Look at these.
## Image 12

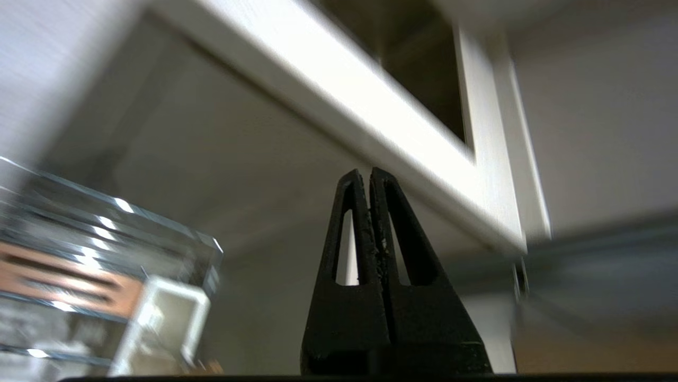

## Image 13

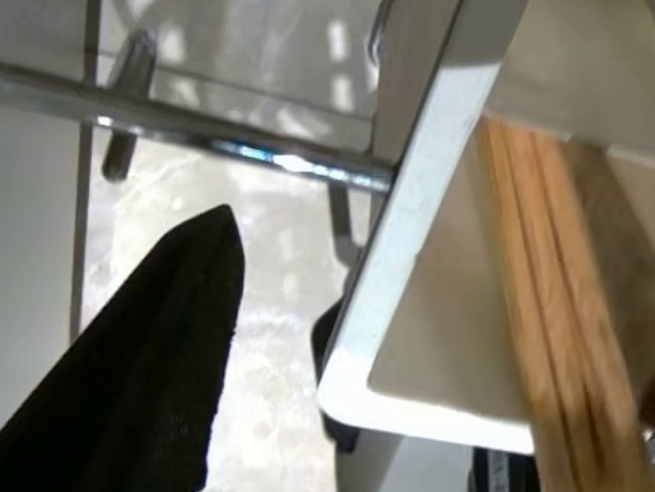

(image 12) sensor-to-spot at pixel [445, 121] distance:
27.6 inches
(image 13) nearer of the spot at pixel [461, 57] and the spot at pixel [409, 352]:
the spot at pixel [461, 57]
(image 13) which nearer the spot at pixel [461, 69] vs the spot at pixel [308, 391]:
the spot at pixel [461, 69]
